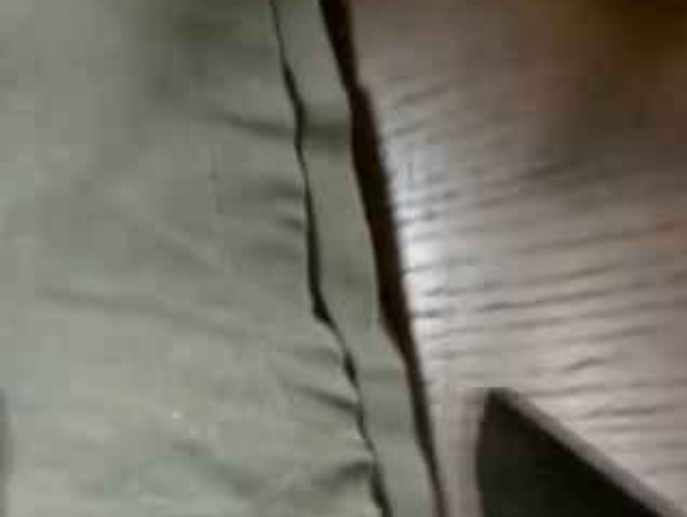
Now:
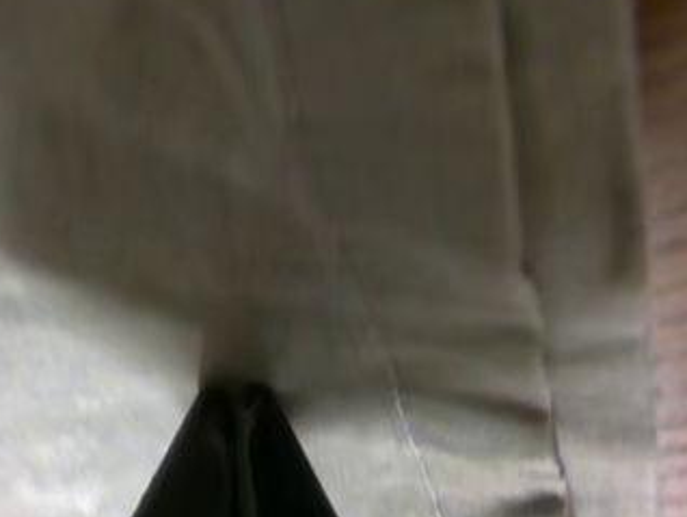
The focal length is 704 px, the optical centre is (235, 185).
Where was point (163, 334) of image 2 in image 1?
[154, 319]
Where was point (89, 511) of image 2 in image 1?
[109, 434]
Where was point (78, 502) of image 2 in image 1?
[95, 422]
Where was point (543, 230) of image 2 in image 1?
[355, 291]
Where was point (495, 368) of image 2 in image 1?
[336, 369]
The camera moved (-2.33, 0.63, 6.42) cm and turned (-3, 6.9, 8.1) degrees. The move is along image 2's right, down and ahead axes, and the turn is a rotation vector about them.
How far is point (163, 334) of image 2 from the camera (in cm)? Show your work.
Same point in image 1: (154, 319)
Lens distortion: small
Corrected for the turn = (154, 319) rotated by (3, -6.9, -8.1) degrees = (85, 300)
Disparity in x = 85 - 163 = -78 px
Pixels from centre = 85 - 235 = -150 px
Depth = (focal length · move right - pixels from centre · move ahead) / disparity = (704 · (-2.33) - (-150) · 6.42) / (-78) = (-1640.32 - (-963)) / (-78) = -677.32 / (-78) = 8.7 cm
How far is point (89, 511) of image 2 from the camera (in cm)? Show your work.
Same point in image 1: (109, 434)
Lens distortion: small
Corrected for the turn = (109, 434) rotated by (3, -6.9, -8.1) degrees = (57, 420)
Disparity in y = 420 - 511 = -91 px
Pixels from centre = 420 - 185 = 235 px
Depth = (focal length · move down - pixels from centre · move ahead) / disparity = (704 · 0.63 - 235 · 6.42) / (-91) = (443.52 - 1508.7) / (-91) = -1065.18 / (-91) = 11.7 cm
